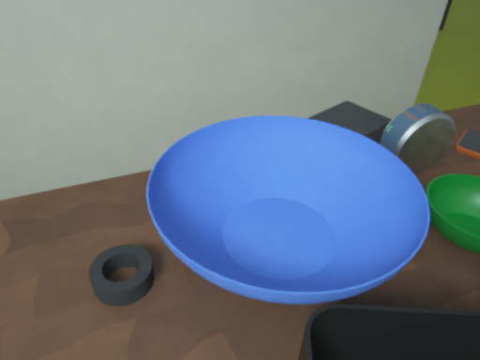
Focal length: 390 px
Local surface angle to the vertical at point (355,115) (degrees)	90
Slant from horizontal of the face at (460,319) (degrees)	88
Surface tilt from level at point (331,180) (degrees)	39
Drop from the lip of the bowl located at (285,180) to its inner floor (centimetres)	6.8
